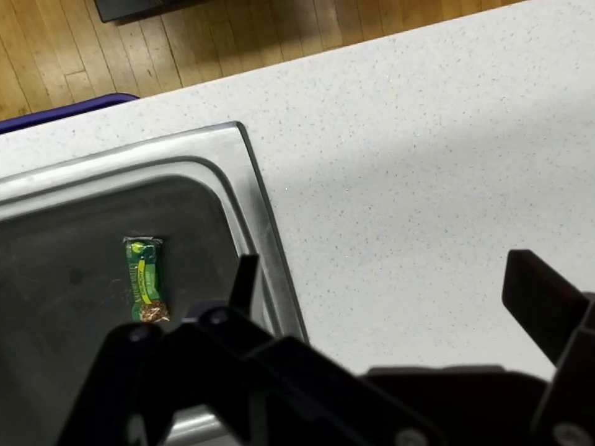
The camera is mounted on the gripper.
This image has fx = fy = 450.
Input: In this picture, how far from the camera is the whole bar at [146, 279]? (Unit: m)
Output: About 0.604 m from the camera.
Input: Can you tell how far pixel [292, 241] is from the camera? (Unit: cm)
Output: Somewhere near 50.2 cm.
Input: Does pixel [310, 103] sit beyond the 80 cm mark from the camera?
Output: no
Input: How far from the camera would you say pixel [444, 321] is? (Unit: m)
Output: That's 0.556 m.
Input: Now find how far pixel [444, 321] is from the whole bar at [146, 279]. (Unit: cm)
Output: Around 38.7 cm.
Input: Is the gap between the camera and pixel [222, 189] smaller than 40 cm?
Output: no
